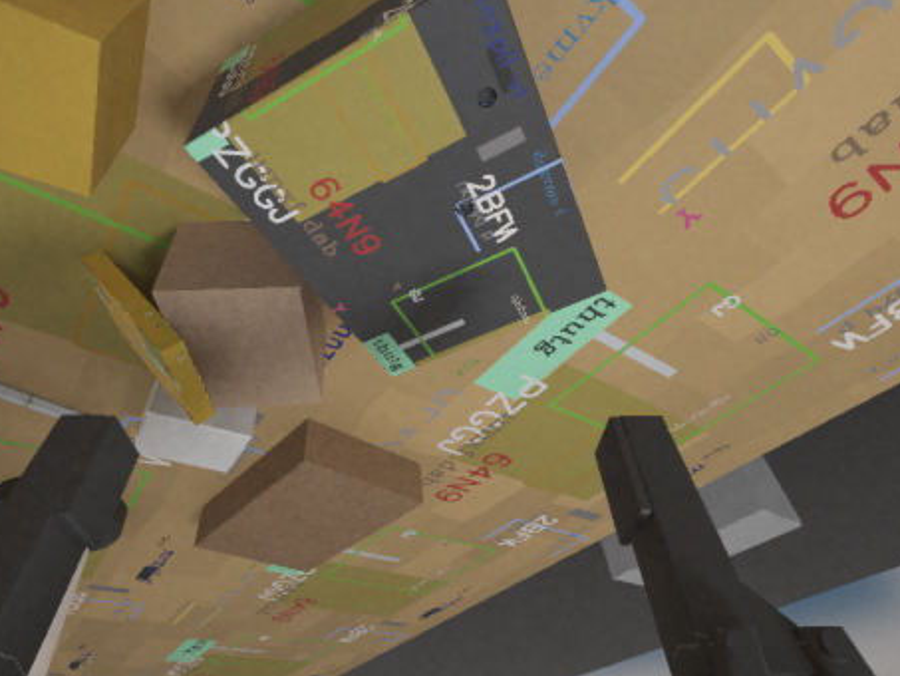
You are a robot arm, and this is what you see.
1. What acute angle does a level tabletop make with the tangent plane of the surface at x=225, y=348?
roughly 0°
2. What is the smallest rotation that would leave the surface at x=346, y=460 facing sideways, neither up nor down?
roughly 0°
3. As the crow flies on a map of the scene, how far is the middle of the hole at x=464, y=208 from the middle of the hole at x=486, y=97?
roughly 3.5 cm
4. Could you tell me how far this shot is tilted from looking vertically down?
roughly 46°
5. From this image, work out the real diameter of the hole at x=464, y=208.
roughly 0.6 cm
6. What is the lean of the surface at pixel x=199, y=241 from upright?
roughly 0°
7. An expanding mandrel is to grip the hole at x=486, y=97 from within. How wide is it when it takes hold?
roughly 0.6 cm
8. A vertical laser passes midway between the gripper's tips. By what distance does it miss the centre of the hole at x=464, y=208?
roughly 3.2 cm
